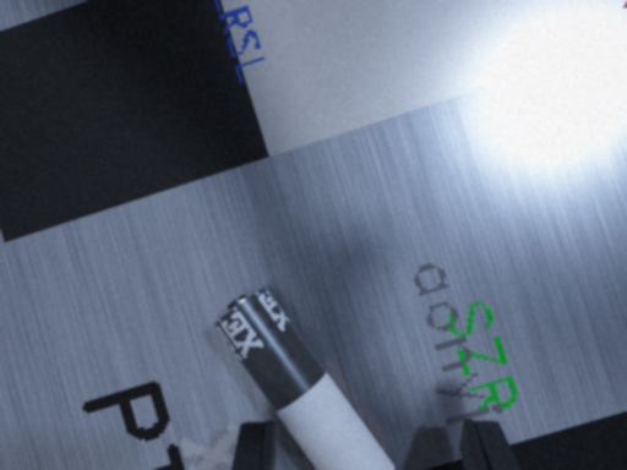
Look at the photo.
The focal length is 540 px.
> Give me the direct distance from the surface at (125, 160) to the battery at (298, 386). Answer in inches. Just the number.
2.7
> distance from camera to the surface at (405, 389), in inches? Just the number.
5.1
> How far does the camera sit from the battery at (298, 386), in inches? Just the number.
4.6
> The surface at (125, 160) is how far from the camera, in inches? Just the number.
5.3
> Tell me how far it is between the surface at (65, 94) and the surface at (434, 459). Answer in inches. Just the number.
5.0
